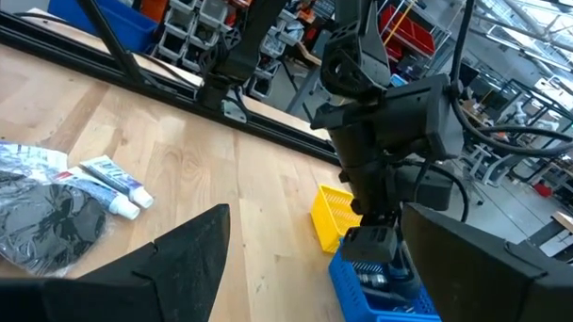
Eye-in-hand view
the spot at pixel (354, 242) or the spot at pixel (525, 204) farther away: The spot at pixel (525, 204)
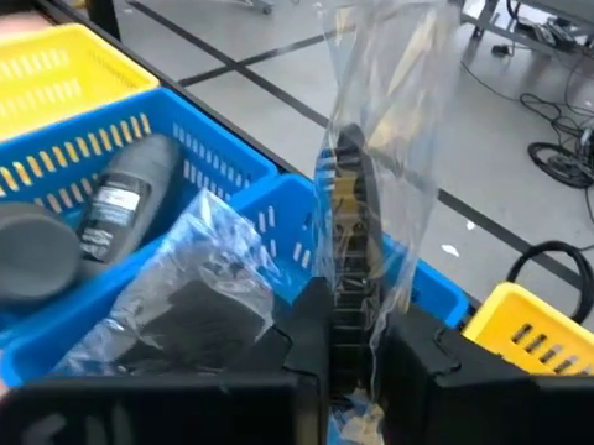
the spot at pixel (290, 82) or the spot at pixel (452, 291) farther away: The spot at pixel (290, 82)
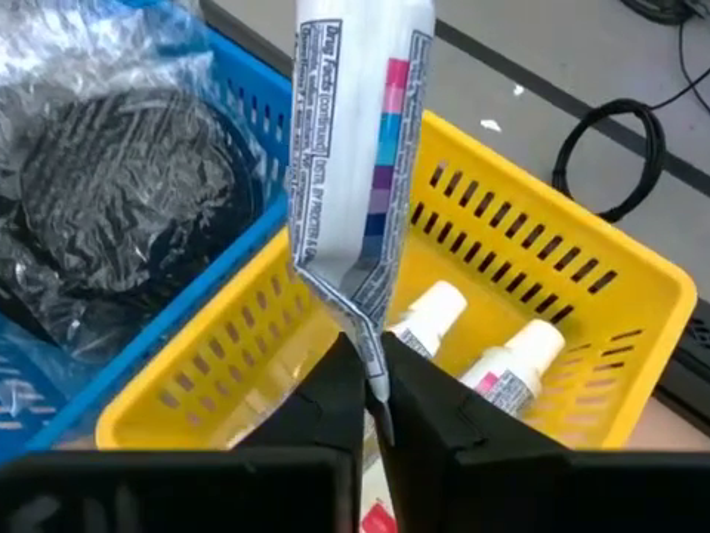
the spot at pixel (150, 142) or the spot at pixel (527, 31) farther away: The spot at pixel (527, 31)
